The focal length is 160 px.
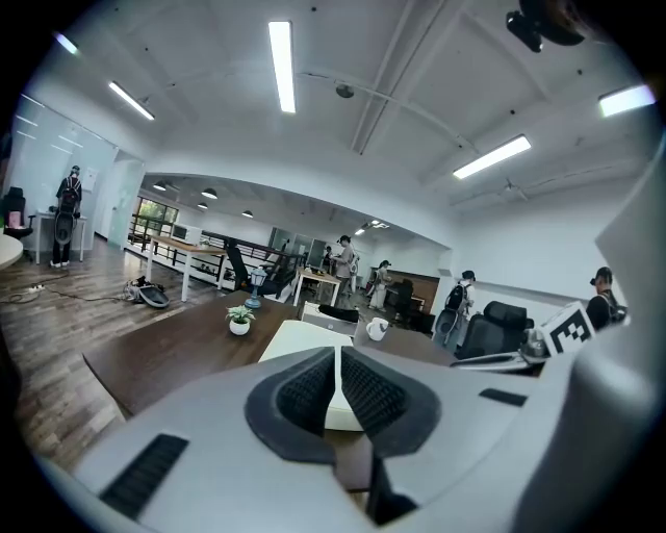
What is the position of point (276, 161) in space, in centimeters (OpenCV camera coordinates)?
(-115.4, -207.8, 261.0)

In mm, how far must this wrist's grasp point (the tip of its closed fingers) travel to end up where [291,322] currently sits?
441

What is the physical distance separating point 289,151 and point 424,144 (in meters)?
2.508

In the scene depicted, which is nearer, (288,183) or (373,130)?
(373,130)

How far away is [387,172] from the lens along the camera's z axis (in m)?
2.904

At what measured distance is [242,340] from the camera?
40.9cm

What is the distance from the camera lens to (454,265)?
307.7cm

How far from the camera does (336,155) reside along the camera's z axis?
2.747 metres

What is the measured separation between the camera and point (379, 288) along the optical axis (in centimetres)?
428.8

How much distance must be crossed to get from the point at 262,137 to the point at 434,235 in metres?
4.209

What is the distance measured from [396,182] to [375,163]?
60.2cm

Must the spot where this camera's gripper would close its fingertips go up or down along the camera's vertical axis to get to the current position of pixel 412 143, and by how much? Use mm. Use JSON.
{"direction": "up", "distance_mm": 2281}

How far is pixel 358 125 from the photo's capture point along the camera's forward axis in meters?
2.098

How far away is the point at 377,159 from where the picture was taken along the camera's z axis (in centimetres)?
285.3

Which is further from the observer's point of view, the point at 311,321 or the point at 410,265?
the point at 410,265

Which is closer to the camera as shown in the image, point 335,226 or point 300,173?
point 300,173

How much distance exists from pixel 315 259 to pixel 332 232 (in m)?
1.001

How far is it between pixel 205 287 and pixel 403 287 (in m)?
4.168

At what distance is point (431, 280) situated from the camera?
3.777 meters

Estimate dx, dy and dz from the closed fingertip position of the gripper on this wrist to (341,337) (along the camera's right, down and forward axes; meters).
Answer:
(0.013, 0.180, 0.391)

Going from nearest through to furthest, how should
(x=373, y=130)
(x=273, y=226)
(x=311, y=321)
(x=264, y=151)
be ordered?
(x=311, y=321) → (x=373, y=130) → (x=264, y=151) → (x=273, y=226)

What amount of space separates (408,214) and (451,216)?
1272 millimetres

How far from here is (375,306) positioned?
14.415ft

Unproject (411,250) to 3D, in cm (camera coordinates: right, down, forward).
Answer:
(238.8, -56.4, 463.3)

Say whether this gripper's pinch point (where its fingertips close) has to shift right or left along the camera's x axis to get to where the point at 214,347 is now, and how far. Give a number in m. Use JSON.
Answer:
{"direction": "left", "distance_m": 0.329}

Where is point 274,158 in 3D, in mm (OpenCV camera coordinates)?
(-1202, -2153, 2599)

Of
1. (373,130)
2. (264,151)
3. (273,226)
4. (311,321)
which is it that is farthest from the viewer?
(273,226)
